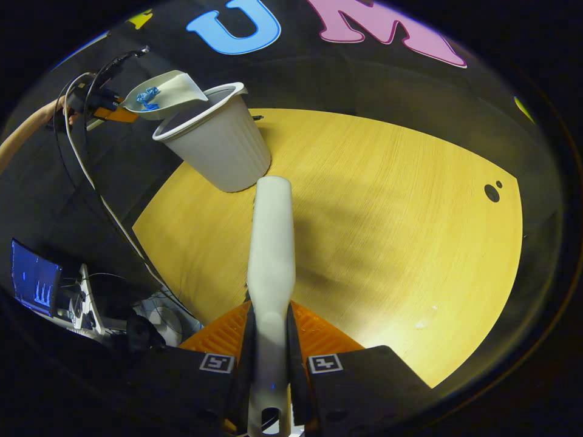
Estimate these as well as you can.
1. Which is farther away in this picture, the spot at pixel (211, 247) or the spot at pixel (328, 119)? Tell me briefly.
The spot at pixel (328, 119), it's more distant.
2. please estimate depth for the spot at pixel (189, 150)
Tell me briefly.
Approximately 0.303 metres.
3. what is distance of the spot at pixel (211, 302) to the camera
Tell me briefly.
About 0.336 metres.
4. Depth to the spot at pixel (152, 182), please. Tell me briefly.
0.758 metres, roughly.
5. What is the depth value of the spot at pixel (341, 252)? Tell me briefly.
Depth: 0.315 metres.
